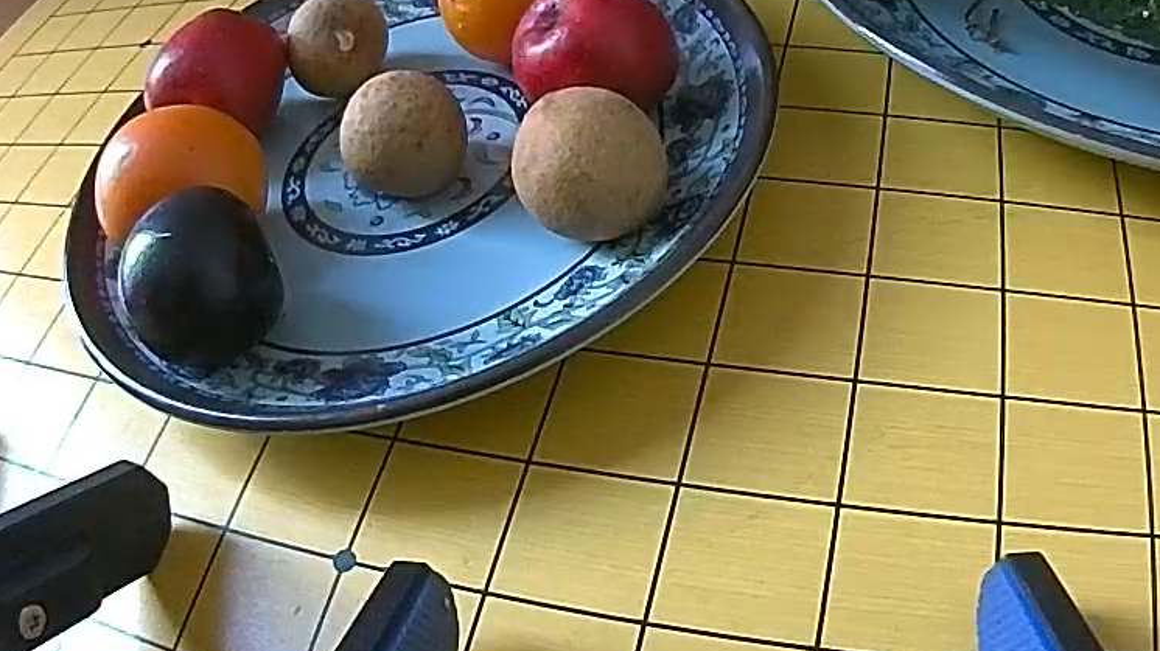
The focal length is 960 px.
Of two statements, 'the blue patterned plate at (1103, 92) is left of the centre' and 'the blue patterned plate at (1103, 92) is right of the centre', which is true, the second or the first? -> the second
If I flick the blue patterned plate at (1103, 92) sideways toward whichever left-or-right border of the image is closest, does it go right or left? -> right
